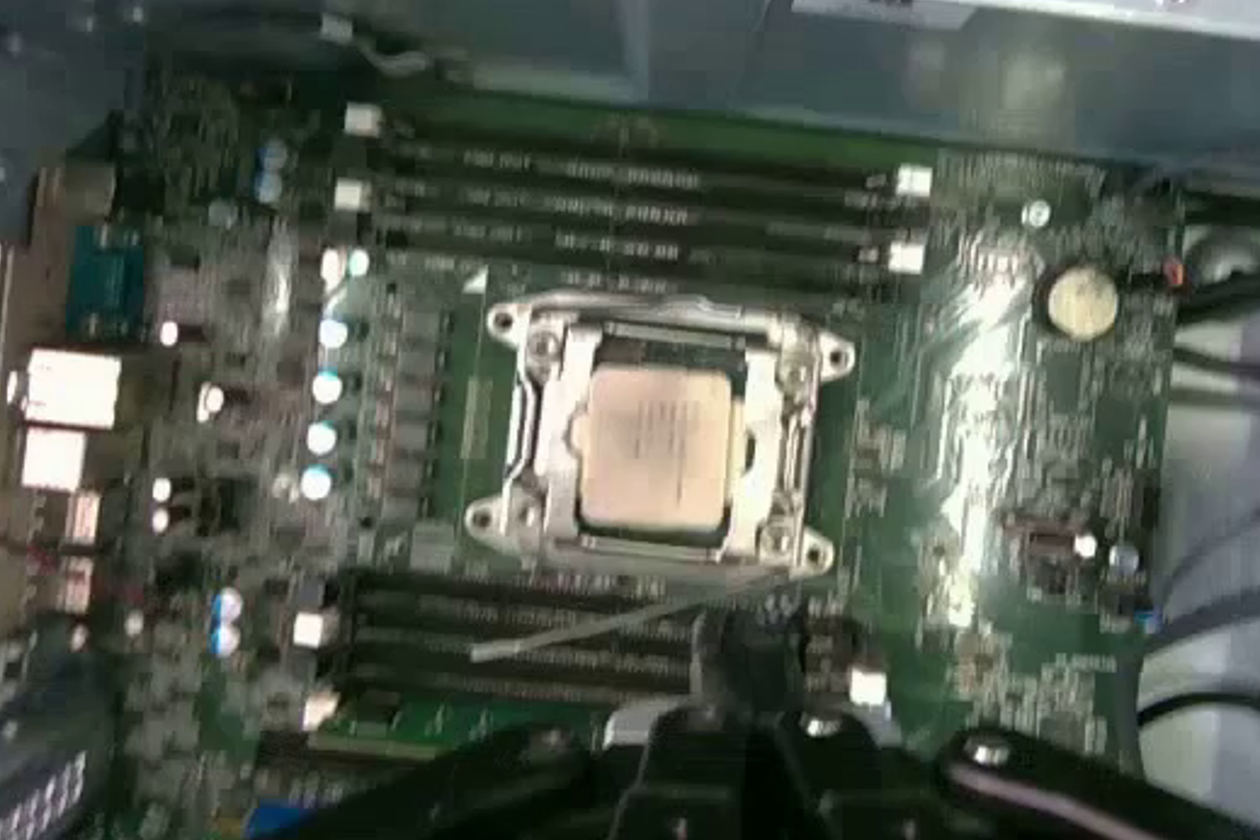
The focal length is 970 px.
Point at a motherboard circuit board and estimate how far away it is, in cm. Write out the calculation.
Position in the image: (532, 367)
Edges: (146, 455), (1159, 455)
Apparent span = 1159 - 146 = 1013 px
Physical span ≈ 28.6 cm
Distance = focal length · physical span / apparent span = 970 · 28.6 / 1013 = 27.4 cm
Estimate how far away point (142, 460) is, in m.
0.265
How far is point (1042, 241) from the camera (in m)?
0.276
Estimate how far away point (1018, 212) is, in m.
0.275
